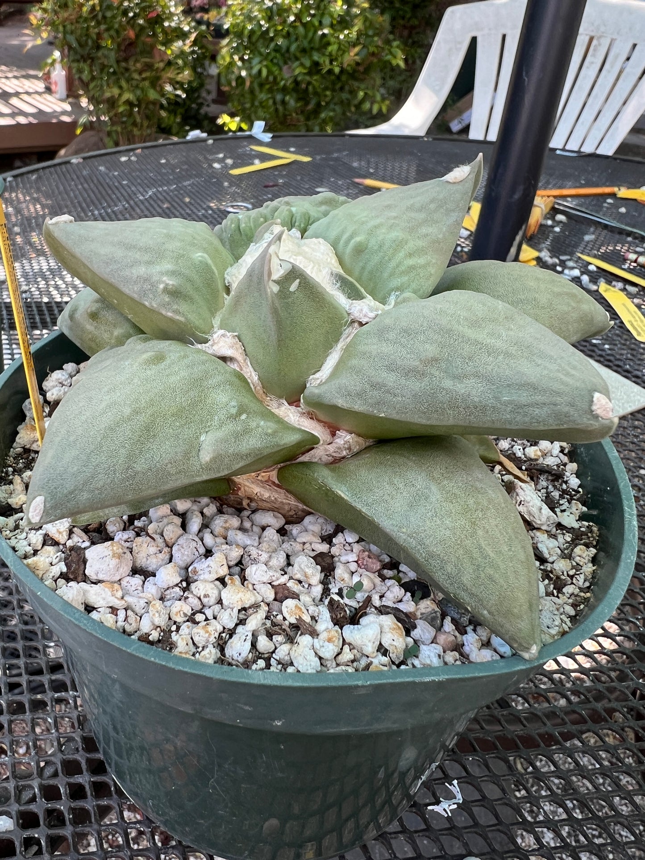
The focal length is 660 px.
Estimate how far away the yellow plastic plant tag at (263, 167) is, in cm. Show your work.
Endpoints: (229, 173), (290, 159)
Physical span ≈ 12.1 cm
Span in pixels = sqrt((290 - 229)^2 + (173 - 159)^2) = 63 px
Depth = focal length * physical span / span in pixels = 660 * 12.1 / 63 = 126.8 cm
